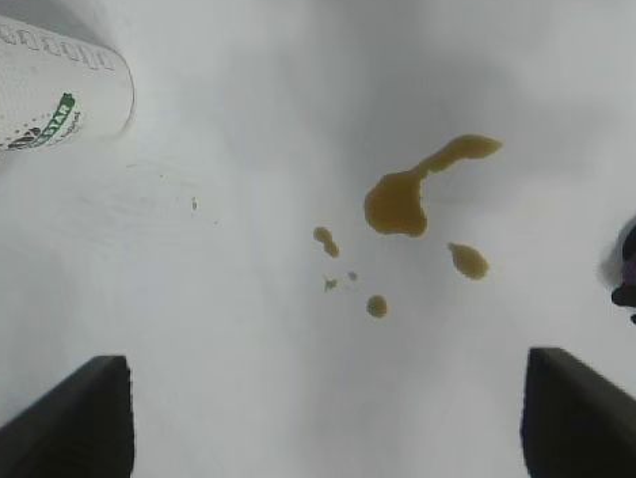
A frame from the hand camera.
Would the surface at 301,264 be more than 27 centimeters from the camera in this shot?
yes
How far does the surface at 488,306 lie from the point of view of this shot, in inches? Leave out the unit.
12.5
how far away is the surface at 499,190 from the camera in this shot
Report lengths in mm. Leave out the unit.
306
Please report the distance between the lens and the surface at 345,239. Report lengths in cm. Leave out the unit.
35.2
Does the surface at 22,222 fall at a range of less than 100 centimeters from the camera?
yes
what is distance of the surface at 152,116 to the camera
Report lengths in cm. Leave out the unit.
40.7
